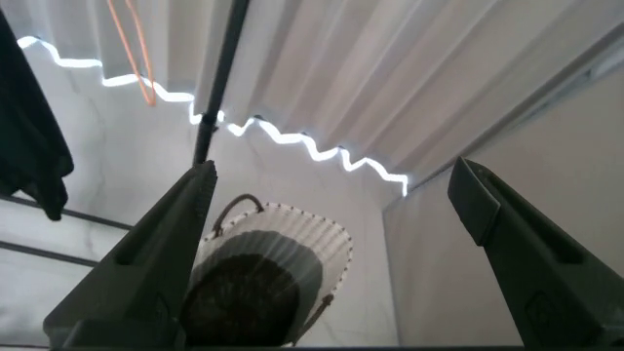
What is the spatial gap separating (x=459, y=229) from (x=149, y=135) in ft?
4.251

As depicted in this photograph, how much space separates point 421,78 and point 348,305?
0.932 metres

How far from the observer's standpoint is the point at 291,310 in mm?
1014

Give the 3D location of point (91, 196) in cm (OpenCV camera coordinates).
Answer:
(-78.1, 7.6, 111.4)

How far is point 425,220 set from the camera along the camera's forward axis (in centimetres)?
135.5

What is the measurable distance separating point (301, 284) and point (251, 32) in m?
0.870

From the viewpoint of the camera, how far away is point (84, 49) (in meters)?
1.175

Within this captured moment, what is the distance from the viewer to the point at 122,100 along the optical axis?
1314 millimetres

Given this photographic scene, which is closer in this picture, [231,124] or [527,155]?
[527,155]

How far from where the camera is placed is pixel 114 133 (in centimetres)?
124.8

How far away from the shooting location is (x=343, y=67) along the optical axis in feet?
3.745

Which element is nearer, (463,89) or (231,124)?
(463,89)

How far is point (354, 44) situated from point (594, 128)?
0.765 m

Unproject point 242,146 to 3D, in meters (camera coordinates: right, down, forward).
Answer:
(-0.314, -0.134, 1.476)

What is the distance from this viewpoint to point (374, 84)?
1173mm

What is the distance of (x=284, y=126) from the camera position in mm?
1463

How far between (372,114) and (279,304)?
2.638 ft

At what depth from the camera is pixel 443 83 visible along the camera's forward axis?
1107 mm

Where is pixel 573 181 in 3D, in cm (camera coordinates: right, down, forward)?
(77.5, 2.0, 90.7)

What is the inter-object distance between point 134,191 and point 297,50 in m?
0.810

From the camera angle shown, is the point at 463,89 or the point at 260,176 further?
the point at 260,176
